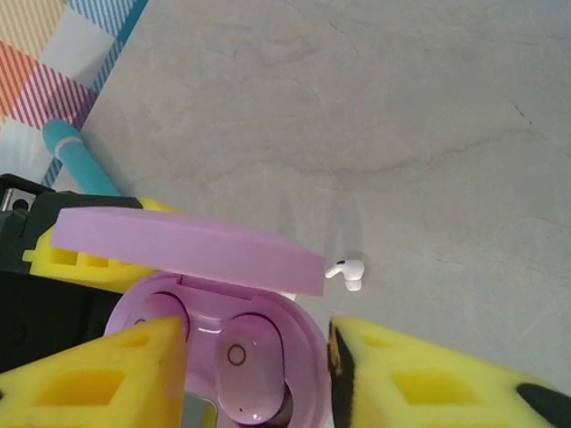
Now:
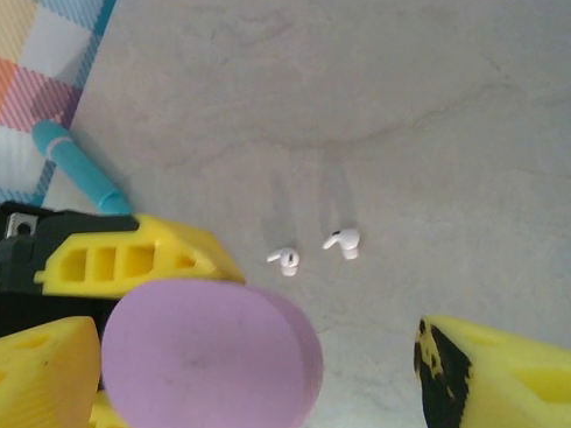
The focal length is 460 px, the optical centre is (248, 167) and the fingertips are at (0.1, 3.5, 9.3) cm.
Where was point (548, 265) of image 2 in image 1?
[560, 319]
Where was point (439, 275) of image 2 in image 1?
[444, 318]
